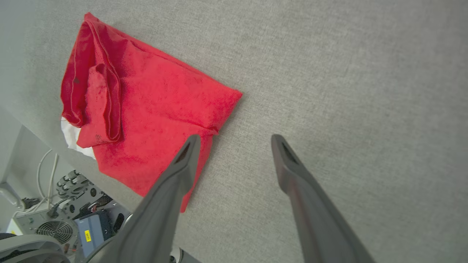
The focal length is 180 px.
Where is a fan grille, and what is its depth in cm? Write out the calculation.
Position in the image: (55, 226)
Opposite edges: (41, 224), (71, 236)
Apparent span = √((71 − 41)² + (236 − 224)²) = 32 px
Physical span ≈ 11.6 cm
Depth = focal length × physical span / apparent span = 180 × 11.6 / 32 = 65.2 cm
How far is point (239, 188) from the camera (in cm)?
18.8
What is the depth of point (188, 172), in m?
0.09
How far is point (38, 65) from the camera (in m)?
0.30
